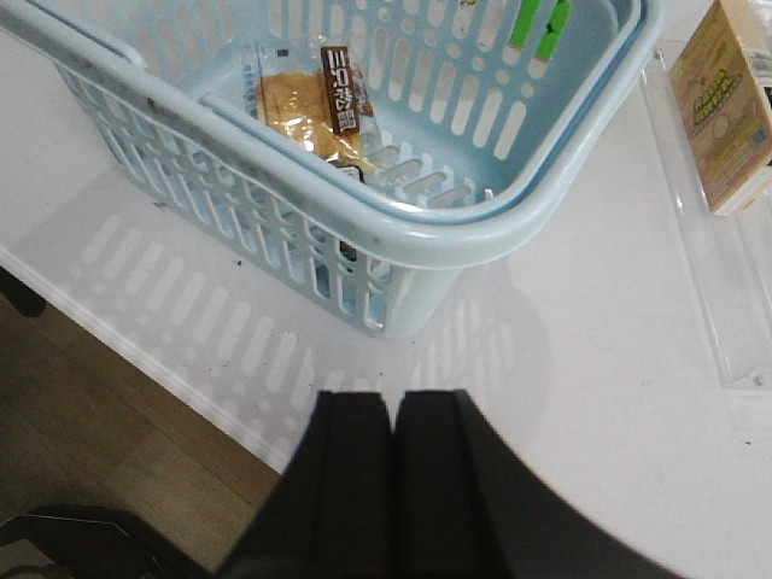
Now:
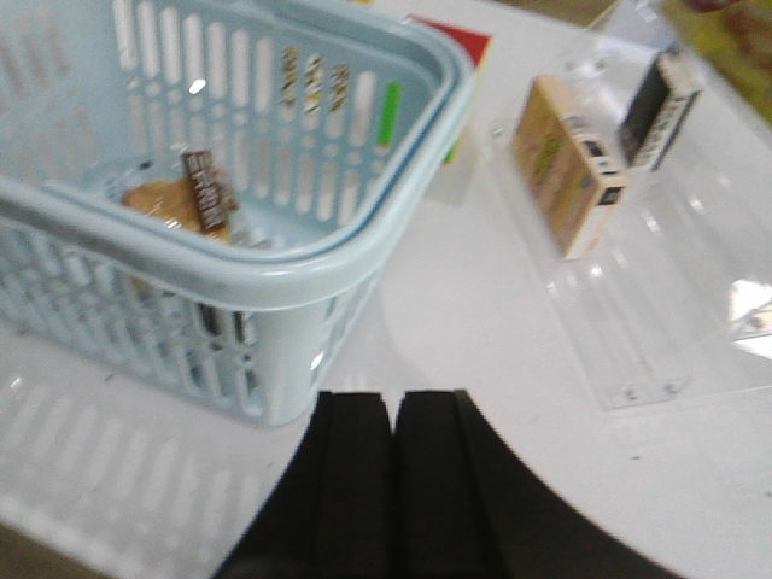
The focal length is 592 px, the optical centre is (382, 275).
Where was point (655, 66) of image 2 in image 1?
out of view
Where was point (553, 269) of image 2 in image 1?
[696, 223]
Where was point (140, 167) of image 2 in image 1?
[277, 53]
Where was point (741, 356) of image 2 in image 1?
out of view
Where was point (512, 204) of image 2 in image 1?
[663, 139]
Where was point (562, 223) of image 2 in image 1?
[718, 174]
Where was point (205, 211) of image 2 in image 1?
[340, 113]
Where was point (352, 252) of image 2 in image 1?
[515, 221]
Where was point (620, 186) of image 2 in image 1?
out of view
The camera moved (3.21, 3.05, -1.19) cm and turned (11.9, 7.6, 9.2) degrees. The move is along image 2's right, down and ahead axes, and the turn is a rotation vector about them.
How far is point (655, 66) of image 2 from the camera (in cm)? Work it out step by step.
Match in image 1: out of view, so can't triangulate
Estimated depth: about 45.5 cm
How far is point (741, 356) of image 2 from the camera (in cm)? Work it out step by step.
Match in image 1: out of view, so can't triangulate
Estimated depth: about 47.0 cm
